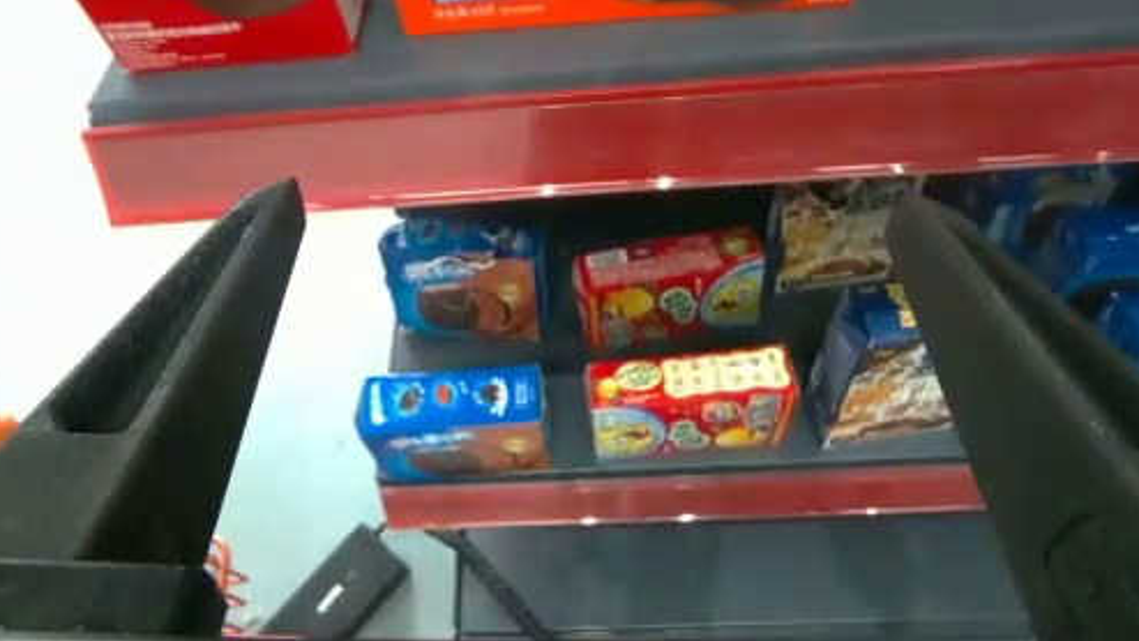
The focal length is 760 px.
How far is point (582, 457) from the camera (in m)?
0.571
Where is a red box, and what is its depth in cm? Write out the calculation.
Location: (676, 404)
Edges: (594, 412), (796, 393)
Size in pixels = √((796 − 594)² + (412 − 393)²) = 203 px
True size ≈ 14.1 cm
Distance from the camera = focal length × true size / size in pixels = 760 × 14.1 / 203 = 52.8 cm
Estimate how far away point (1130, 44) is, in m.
0.258
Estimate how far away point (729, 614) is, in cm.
87.7
